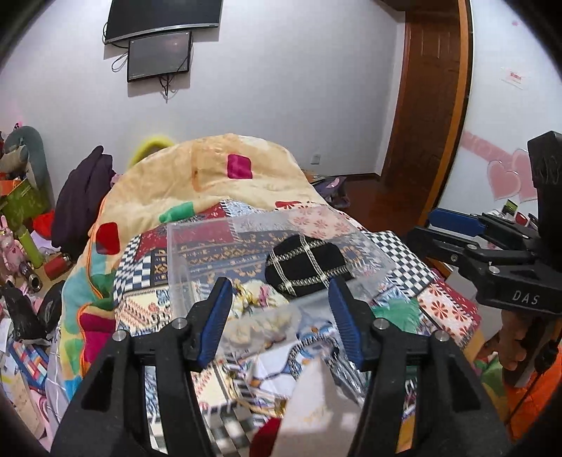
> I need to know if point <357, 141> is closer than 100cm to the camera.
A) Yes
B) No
B
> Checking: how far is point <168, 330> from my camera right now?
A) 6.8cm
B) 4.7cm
A
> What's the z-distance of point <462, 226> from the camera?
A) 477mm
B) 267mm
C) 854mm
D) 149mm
D
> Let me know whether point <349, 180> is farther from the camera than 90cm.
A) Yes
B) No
A
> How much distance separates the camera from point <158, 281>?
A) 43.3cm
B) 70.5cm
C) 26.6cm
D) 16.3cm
C
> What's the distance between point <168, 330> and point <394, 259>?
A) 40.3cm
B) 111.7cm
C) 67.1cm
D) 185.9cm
A
